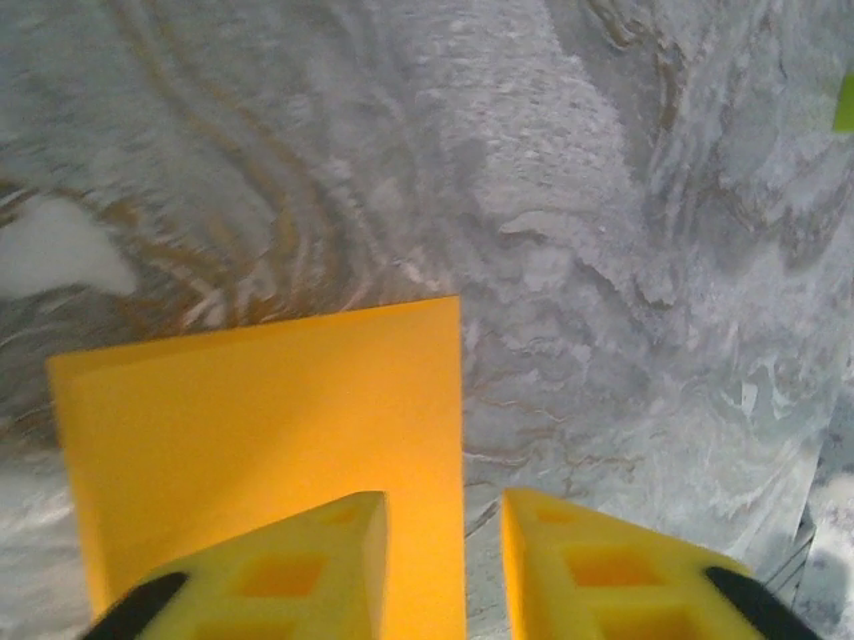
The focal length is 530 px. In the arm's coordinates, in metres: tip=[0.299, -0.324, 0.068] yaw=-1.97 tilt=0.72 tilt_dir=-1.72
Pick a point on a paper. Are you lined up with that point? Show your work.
Paper: pixel (267, 427)
Spot straight below the gripper: (316, 424)
Offset right in the image ≈ -0.012 m
Offset up in the image ≈ 0.003 m
Image right, in the arm's axes = (cos(yaw), sin(yaw)) = (cos(-1.97), sin(-1.97)) = (-0.389, -0.921)
Image up, in the arm's axes = (-sin(yaw), cos(yaw)) = (0.921, -0.389)
Move = offset right × image right + offset up × image up = -0.012 × (-0.389, -0.921) + 0.003 × (0.921, -0.389) = (0.007, 0.010) m
Target = tip + move = (0.299, -0.324) + (0.007, 0.010) = (0.306, -0.314) m
Length of the move = √(0.007² + 0.010²) = 0.012 m
Lined up (within 0.02 m)? 0.012 < 0.02, so yes
